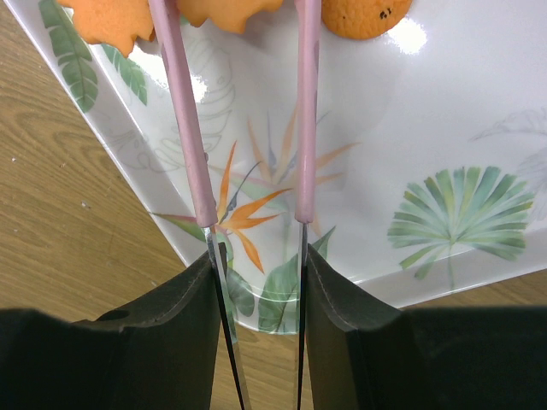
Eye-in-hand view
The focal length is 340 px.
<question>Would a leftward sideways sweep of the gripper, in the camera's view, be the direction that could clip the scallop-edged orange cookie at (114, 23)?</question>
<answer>yes</answer>
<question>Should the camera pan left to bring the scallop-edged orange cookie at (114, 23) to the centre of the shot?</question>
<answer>yes</answer>
